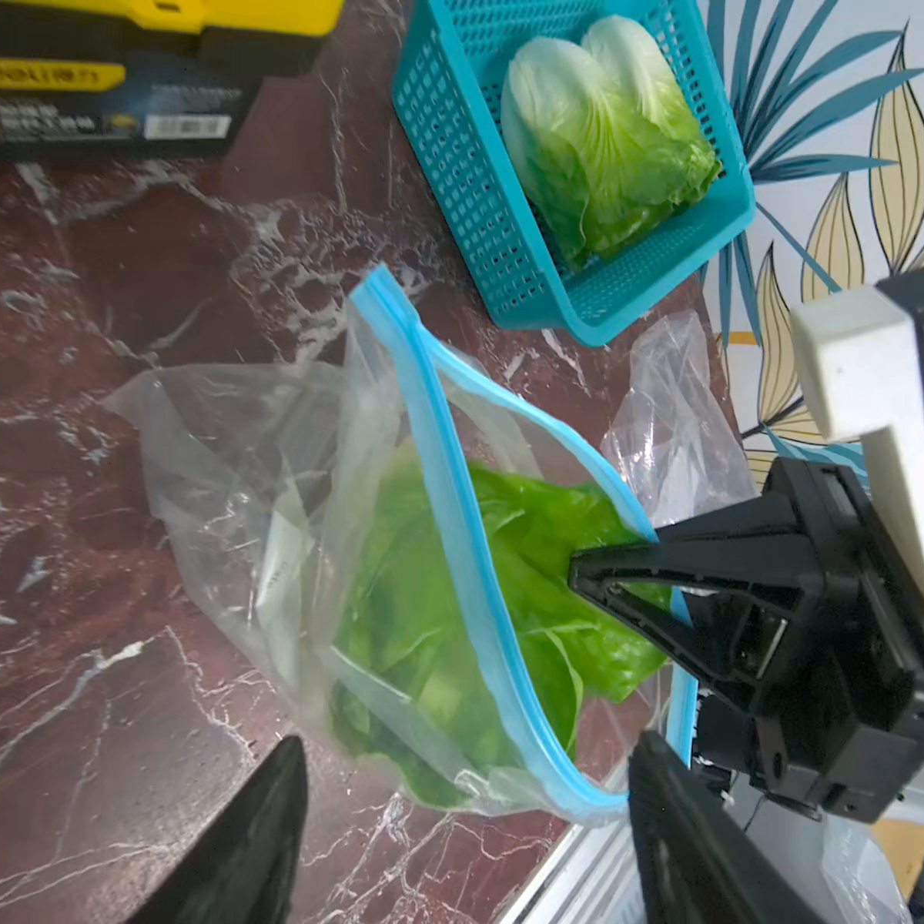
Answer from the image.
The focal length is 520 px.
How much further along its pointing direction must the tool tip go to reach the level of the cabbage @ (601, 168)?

~40.8 centimetres.

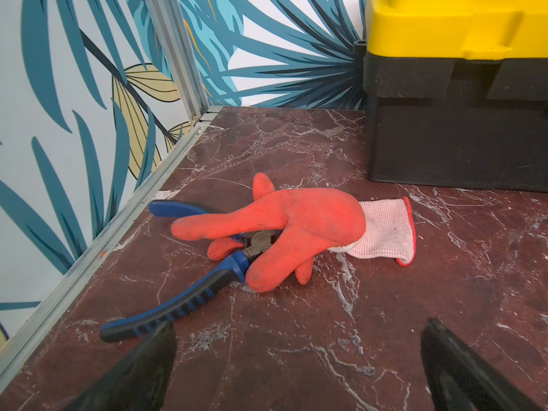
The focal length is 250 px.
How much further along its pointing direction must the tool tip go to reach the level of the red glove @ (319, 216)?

~12.0 centimetres.

